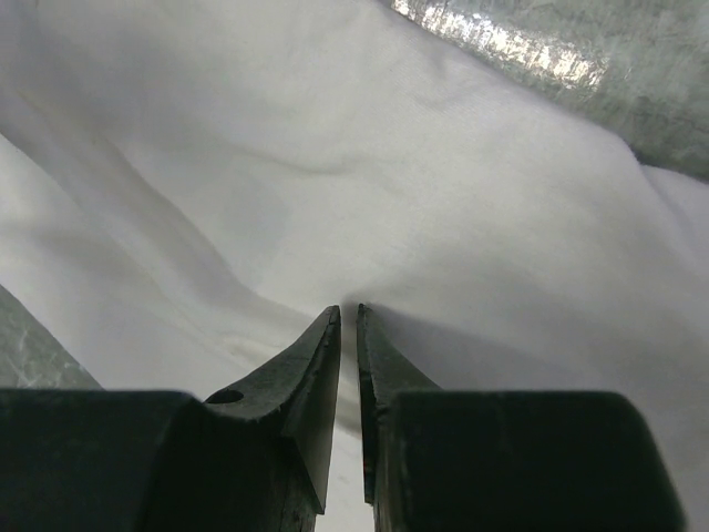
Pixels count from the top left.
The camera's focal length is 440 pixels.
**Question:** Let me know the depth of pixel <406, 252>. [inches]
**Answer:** About 5 in from the camera.

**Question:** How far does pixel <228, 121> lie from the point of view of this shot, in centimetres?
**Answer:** Roughly 16 cm.

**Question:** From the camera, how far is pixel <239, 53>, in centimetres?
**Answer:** 15 cm from the camera.

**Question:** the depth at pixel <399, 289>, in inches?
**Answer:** Pixel <399, 289> sits about 6 in away.

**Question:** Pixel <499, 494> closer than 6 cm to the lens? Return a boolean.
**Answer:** true

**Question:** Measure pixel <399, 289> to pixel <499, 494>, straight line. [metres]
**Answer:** Approximately 0.11 m.

